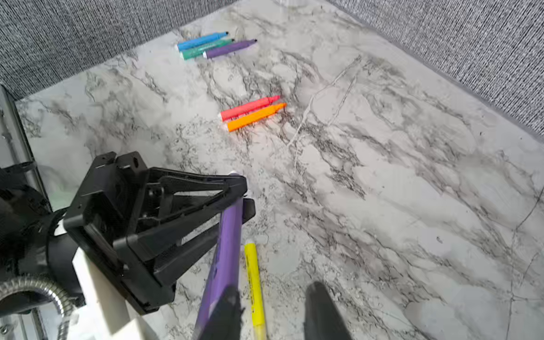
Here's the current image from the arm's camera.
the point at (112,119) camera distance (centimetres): 56.8
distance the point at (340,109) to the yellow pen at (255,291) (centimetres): 33.2
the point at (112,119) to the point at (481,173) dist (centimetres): 64.4
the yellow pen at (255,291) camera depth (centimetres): 41.5
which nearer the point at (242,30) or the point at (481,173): point at (481,173)
